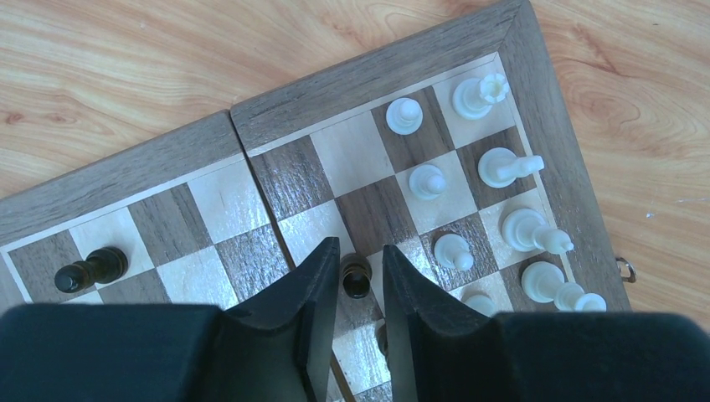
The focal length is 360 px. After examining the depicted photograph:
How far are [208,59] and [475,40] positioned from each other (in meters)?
0.130

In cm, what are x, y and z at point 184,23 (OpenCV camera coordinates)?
(-8.8, -9.1, 17.9)

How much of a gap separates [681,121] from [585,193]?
0.081m

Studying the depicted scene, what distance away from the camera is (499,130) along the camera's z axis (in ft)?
0.539

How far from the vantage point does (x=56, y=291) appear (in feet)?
0.545

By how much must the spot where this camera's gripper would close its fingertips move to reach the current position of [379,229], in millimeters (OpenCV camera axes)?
(9, -7, 18)

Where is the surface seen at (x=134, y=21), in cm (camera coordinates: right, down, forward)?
(-11.3, -9.1, 17.8)

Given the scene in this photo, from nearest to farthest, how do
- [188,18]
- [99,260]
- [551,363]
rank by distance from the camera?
[551,363] → [99,260] → [188,18]

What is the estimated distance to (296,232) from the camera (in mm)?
166

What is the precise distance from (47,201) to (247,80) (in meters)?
0.106

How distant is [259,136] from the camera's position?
0.160 m

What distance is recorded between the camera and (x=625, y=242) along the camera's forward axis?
0.651ft

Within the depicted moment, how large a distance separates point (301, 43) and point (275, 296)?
5.55 inches

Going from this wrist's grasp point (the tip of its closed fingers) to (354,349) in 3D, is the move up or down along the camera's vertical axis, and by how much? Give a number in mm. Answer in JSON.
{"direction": "down", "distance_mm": 51}

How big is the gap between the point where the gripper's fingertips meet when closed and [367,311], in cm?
3.8

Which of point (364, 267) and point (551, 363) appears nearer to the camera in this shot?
point (551, 363)

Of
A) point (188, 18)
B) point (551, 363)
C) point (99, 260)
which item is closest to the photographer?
point (551, 363)

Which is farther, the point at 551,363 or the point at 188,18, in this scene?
the point at 188,18

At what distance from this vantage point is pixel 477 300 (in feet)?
0.553

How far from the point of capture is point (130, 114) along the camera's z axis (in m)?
0.183

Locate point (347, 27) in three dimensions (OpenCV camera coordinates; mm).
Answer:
(-7, -90, 182)

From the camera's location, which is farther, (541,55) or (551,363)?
(541,55)

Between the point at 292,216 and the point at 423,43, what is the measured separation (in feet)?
0.317

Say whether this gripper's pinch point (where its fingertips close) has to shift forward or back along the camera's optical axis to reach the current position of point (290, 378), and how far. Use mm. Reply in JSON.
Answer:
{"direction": "back", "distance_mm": 90}

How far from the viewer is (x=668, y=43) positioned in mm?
187

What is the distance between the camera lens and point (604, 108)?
190 mm
